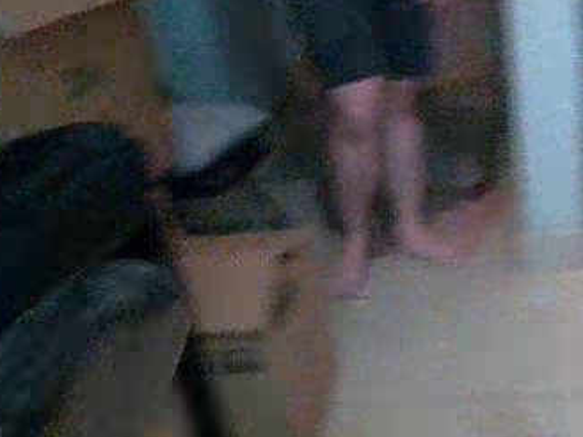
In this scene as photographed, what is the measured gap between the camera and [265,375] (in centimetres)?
101.8

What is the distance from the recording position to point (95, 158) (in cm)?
86.5

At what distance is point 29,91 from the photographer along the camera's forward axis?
40.95 inches

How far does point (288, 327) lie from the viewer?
3.510 ft

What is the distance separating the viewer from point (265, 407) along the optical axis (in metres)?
1.042

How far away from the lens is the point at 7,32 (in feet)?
3.113
